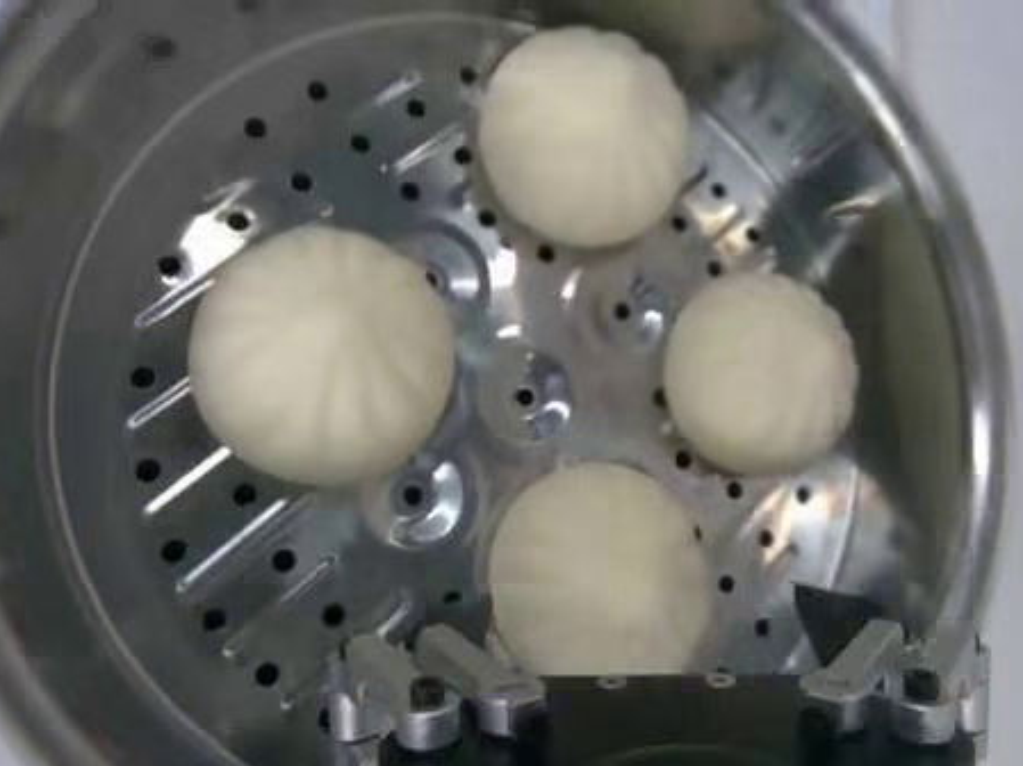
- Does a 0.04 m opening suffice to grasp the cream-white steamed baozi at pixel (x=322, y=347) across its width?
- no
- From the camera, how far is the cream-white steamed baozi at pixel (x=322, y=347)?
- about 0.193 m
